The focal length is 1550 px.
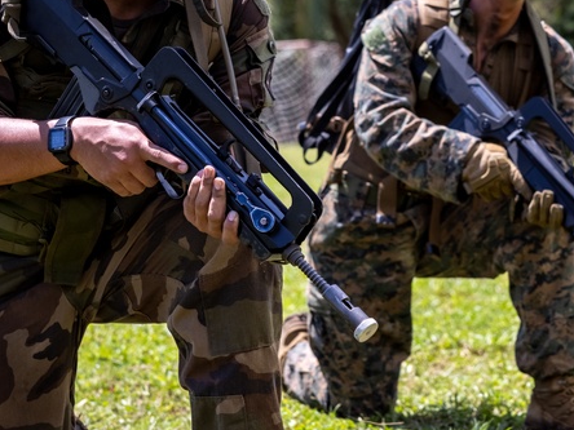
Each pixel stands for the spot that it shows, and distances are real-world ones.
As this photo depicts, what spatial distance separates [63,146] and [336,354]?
2.47 metres

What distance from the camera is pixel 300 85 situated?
29610 millimetres

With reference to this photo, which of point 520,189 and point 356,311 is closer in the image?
point 356,311

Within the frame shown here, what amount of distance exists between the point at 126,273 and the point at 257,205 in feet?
2.33

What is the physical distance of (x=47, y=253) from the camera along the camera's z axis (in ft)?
13.8

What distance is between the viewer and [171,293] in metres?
4.18

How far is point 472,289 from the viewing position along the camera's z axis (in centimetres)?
947

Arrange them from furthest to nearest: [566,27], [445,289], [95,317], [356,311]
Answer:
[566,27] > [445,289] > [95,317] > [356,311]

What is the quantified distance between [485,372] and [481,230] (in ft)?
4.25

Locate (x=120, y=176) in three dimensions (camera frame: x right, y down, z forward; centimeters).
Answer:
(-39, -9, 372)

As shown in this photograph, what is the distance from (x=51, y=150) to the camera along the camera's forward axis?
3805 mm

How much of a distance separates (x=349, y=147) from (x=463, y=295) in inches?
130

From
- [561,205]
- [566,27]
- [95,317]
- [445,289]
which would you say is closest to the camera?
[95,317]

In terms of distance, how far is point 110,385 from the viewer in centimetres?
669

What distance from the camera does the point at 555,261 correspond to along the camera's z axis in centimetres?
572

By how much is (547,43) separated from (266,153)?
237cm

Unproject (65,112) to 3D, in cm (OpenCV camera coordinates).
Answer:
(-58, -27, 410)

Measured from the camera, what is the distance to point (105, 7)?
4.16 m

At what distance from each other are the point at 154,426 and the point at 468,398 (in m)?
1.36

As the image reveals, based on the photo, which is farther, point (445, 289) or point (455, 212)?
point (445, 289)

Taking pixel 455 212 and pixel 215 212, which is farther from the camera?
pixel 455 212

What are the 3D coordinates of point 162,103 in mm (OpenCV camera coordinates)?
(-307, -275, 3859)

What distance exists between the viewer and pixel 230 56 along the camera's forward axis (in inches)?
167
